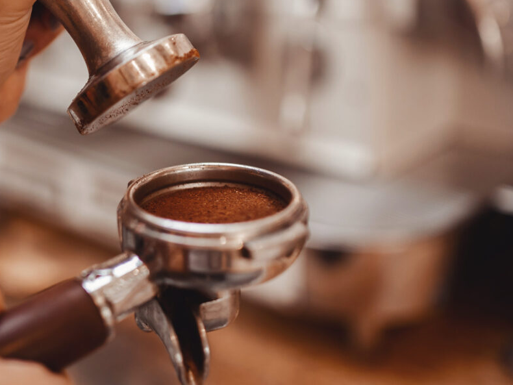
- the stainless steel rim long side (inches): 2.7
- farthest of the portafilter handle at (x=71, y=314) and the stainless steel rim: stainless steel rim
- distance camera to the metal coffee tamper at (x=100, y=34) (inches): 14.4
